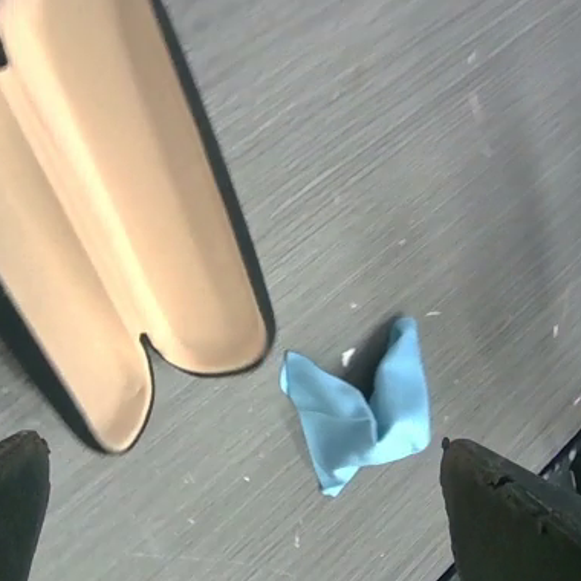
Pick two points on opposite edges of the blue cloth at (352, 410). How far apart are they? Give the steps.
Real size ≈ 6.7 cm
Endpoints: (303, 426), (427, 388)
Size in pixels = √((427 − 303)² + (426 − 388)²) = 130 px
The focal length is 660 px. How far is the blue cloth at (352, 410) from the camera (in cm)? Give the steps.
Distance = focal length × real size / size in pixels = 660 × 6.7 / 130 = 34.0 cm
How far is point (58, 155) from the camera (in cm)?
23.6
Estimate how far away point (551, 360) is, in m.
0.453
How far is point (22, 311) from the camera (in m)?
0.248
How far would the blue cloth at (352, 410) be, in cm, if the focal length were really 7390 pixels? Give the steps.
Distance = focal length × real size / size in pixels = 7390 × 6.7 / 130 = 380.9 cm
